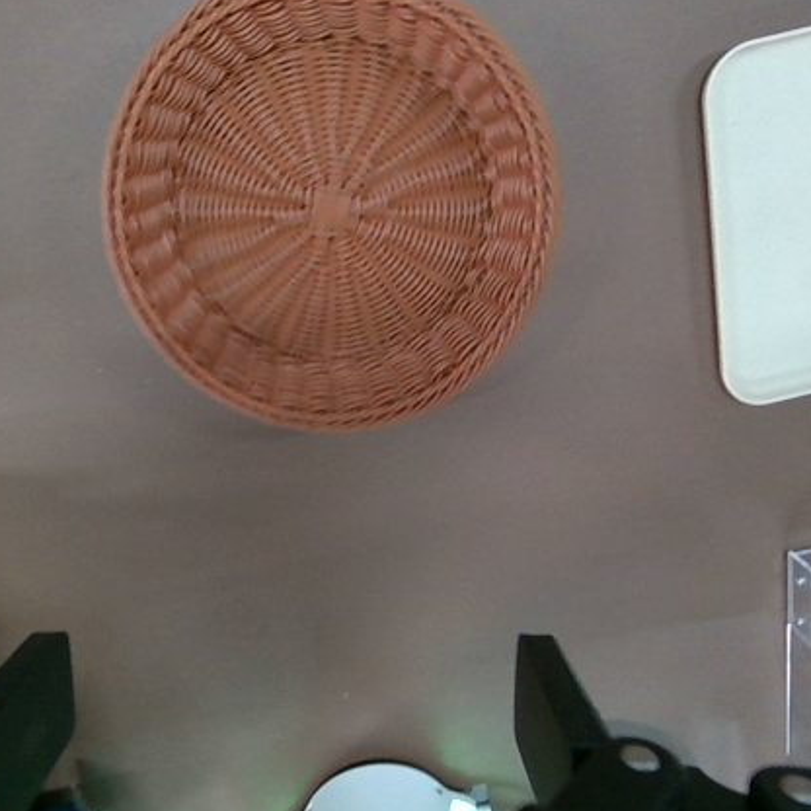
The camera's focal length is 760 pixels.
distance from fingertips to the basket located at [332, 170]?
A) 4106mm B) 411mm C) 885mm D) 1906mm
B

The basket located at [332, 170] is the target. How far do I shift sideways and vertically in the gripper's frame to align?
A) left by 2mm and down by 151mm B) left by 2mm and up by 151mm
B

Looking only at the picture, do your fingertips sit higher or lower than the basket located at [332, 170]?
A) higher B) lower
B

